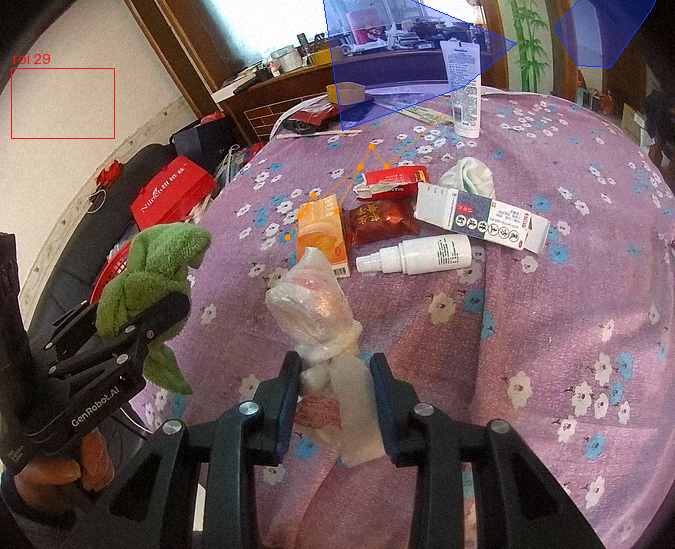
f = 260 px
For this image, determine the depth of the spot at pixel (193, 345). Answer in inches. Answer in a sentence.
In camera coordinates, the spot at pixel (193, 345) has a depth of 10.2 inches.
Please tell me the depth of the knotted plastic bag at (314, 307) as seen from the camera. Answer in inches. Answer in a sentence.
From where the picture was taken, the knotted plastic bag at (314, 307) is about 4.3 inches away.
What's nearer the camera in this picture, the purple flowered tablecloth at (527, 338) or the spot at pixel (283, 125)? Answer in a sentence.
Between the purple flowered tablecloth at (527, 338) and the spot at pixel (283, 125), the one more in the foreground is the purple flowered tablecloth at (527, 338).
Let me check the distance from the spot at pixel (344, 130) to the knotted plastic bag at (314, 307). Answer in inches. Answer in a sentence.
The straight-line distance between the spot at pixel (344, 130) and the knotted plastic bag at (314, 307) is 16.7 inches.
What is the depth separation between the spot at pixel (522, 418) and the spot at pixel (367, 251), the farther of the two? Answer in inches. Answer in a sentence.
The extra depth of the spot at pixel (367, 251) over the spot at pixel (522, 418) is 4.7 inches.
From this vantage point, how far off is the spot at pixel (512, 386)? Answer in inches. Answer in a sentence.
The spot at pixel (512, 386) is at a depth of 5.7 inches.
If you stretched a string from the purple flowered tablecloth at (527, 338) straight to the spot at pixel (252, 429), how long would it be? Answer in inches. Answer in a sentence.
The direct distance between the purple flowered tablecloth at (527, 338) and the spot at pixel (252, 429) works out to 7.7 inches.
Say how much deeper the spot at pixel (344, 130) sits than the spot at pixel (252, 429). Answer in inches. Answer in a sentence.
With the spot at pixel (252, 429) set to zero depth, the spot at pixel (344, 130) sits at 13.3 inches.
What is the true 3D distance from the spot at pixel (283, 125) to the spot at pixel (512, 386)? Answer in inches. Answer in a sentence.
Measured in 3D, the distance from the spot at pixel (283, 125) to the spot at pixel (512, 386) is 23.6 inches.
